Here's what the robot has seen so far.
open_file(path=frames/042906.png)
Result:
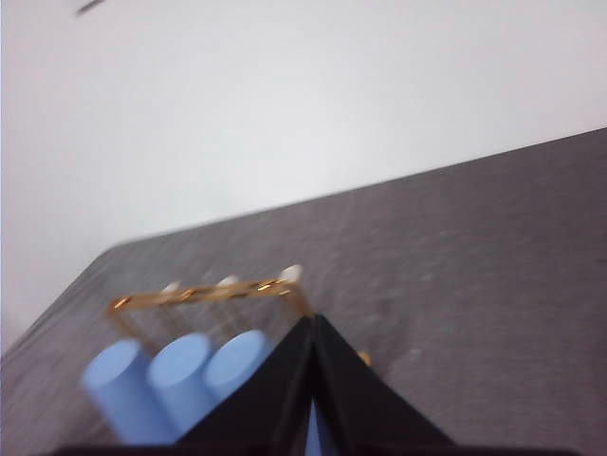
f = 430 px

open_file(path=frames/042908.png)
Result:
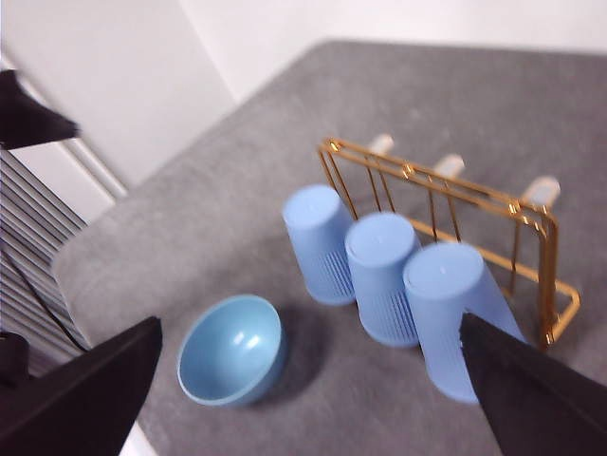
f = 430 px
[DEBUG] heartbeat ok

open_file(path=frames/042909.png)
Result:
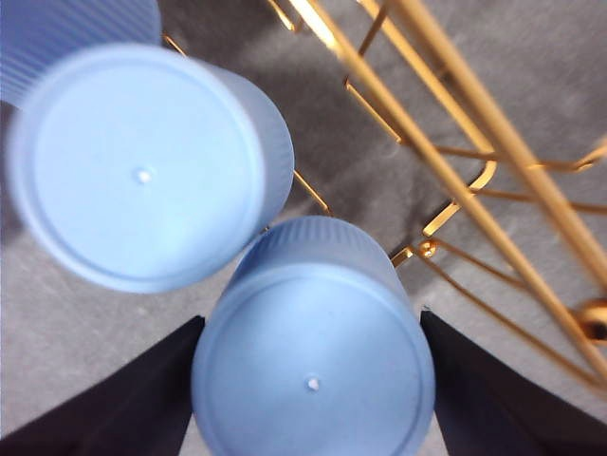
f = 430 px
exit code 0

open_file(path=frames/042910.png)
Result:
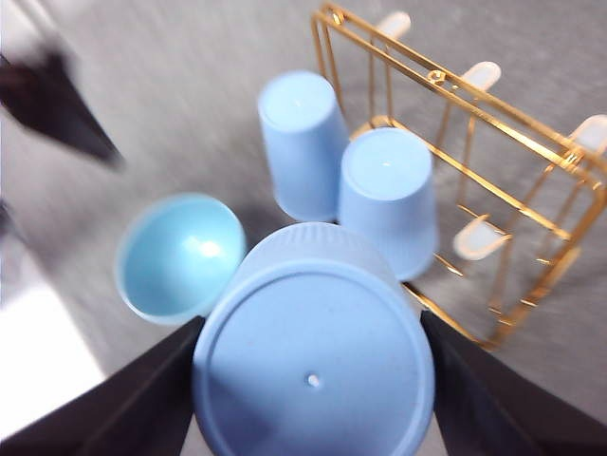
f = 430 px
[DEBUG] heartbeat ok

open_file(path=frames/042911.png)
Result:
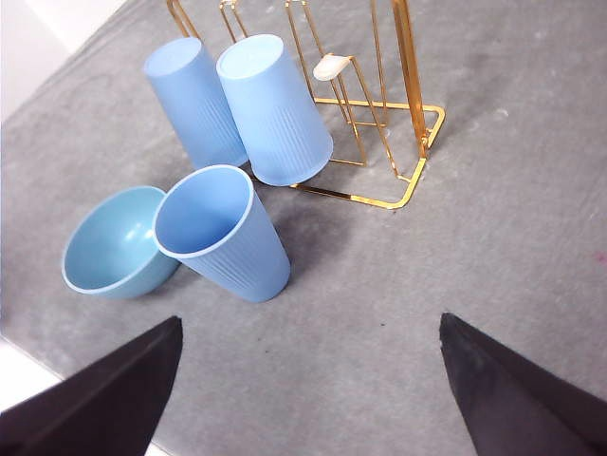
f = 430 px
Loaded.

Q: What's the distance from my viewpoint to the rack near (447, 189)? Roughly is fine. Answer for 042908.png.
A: about 324 mm
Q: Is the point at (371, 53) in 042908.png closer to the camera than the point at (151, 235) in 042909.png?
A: no
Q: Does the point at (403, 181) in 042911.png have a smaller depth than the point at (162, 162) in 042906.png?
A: yes
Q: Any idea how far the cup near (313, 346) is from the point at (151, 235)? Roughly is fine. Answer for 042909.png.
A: about 46 mm
